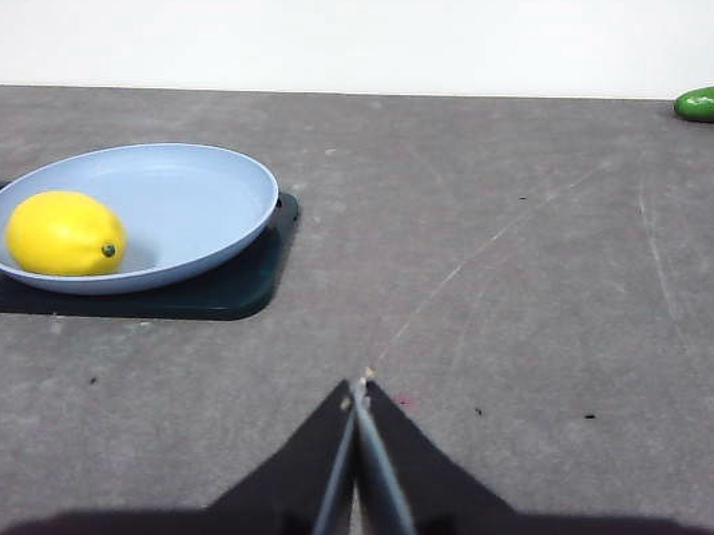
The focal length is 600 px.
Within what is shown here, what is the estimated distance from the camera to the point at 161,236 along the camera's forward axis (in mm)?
419

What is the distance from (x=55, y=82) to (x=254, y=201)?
47.6 centimetres

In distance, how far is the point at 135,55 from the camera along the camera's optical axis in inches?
28.99

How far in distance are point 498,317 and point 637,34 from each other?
501mm

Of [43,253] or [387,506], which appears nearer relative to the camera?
[387,506]

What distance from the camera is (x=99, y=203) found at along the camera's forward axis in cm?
36.6

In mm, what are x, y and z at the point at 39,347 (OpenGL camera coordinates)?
(-176, -44, -334)

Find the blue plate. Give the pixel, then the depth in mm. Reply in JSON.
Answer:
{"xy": [187, 201], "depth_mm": 456}

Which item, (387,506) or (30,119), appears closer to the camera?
(387,506)

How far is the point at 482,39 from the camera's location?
705 mm

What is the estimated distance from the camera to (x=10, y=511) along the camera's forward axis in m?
0.25

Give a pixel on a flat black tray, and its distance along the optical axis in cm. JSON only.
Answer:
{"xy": [241, 296], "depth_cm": 36.4}

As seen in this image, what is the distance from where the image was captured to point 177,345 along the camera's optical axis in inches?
13.24

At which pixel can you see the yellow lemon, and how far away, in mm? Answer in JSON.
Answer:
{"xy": [67, 234], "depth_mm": 342}

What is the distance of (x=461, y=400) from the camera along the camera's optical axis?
0.30 m

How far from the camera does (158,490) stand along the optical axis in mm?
255

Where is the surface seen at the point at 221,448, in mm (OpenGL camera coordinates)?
(-62, -83, -274)

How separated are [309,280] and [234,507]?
316 mm

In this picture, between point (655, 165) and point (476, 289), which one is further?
point (655, 165)
